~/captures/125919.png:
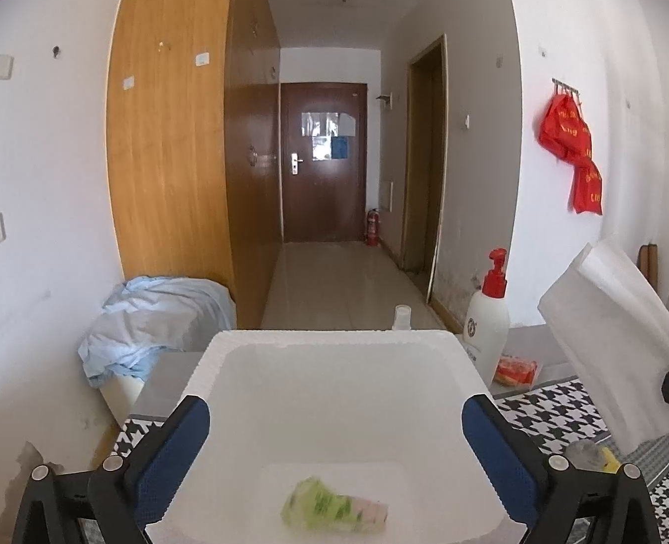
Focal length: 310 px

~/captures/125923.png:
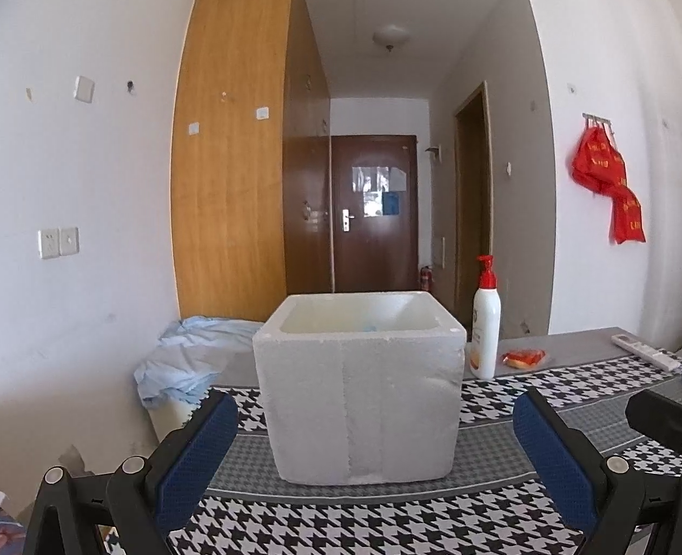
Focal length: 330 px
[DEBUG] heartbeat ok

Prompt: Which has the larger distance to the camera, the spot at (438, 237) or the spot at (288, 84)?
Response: the spot at (438, 237)

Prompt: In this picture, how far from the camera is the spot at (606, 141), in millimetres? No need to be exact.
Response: about 1135 millimetres

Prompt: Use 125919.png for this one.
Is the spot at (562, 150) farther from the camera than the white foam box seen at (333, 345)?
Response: yes

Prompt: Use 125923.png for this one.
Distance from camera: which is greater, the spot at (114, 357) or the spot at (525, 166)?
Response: the spot at (525, 166)

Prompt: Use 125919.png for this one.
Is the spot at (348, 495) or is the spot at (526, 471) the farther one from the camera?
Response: the spot at (348, 495)

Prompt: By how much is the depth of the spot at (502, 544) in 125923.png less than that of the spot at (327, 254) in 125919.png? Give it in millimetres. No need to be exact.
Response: 3223 millimetres

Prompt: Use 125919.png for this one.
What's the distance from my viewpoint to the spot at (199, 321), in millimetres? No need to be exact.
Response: about 1053 millimetres

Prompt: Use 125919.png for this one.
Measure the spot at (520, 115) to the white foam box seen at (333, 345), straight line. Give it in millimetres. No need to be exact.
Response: about 1422 millimetres

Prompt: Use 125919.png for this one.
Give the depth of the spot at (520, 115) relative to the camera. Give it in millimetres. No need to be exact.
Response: about 1066 millimetres

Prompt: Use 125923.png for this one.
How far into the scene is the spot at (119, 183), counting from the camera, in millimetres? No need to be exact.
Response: about 1074 millimetres

